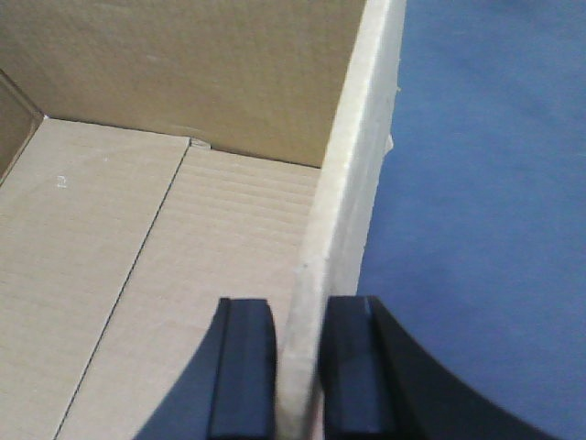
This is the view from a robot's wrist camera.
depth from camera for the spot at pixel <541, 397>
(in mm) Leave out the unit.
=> 435
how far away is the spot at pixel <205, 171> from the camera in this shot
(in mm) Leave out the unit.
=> 348
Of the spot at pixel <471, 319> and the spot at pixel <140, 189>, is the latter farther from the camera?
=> nope
